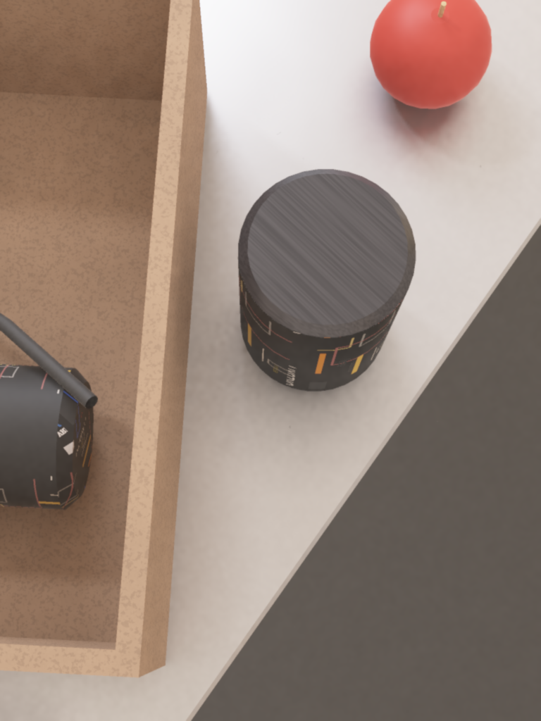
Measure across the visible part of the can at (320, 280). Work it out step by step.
Physical size ≈ 7.1 cm
Opposite edges: (239, 280), (411, 280)
Apparent size = 411 − 239 = 172 px
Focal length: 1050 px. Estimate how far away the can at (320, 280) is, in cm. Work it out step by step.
Depth = focal length × physical size ÷ apparent size = 1050 × 7.1 ÷ 172 = 43.3 cm
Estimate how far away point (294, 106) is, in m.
0.57
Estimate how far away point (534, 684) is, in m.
1.30
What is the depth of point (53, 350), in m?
0.53
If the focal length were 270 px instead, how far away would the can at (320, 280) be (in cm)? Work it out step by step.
Depth = focal length × physical size ÷ apparent size = 270 × 7.1 ÷ 172 = 11.1 cm
